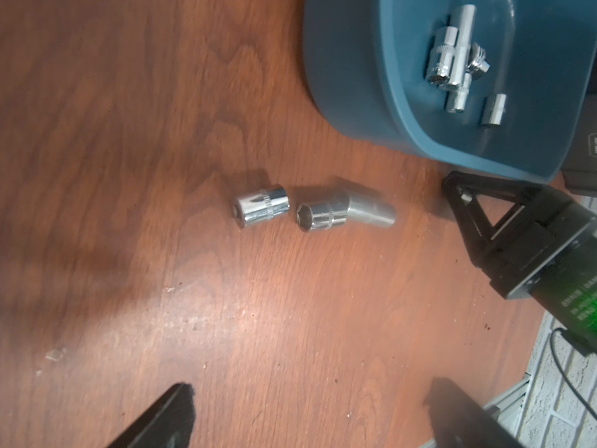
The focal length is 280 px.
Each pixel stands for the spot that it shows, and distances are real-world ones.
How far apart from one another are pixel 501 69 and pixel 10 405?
392 mm

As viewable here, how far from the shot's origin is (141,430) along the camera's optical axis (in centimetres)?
7.2

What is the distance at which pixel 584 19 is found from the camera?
0.670 ft

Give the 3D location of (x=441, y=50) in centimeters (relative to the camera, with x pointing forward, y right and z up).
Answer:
(18.8, 10.0, 11.3)

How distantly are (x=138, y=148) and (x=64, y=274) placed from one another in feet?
0.175

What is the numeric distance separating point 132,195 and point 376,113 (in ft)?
0.345

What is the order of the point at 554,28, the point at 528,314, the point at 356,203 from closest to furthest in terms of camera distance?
the point at 356,203, the point at 554,28, the point at 528,314

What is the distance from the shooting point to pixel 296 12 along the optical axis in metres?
0.140

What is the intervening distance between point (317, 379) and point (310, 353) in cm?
2.5

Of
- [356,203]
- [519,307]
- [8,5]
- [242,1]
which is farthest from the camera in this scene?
[519,307]

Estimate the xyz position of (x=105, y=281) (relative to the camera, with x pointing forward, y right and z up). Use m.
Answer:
(0.119, -0.079, -0.022)

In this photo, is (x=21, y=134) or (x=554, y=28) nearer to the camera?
(x=21, y=134)

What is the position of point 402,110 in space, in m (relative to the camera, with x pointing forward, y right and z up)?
(0.100, 0.039, 0.039)

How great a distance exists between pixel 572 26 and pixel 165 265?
33.7cm

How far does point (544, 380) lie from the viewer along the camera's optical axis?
1.928 ft

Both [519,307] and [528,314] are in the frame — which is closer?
[519,307]

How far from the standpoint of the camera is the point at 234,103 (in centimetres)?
13.4

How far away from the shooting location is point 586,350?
17.8cm

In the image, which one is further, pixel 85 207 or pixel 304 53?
pixel 304 53

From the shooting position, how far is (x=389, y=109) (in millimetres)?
102

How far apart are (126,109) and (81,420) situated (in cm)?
12.5

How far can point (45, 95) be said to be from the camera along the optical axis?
0.100m

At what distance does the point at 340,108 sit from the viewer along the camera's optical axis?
0.132 meters
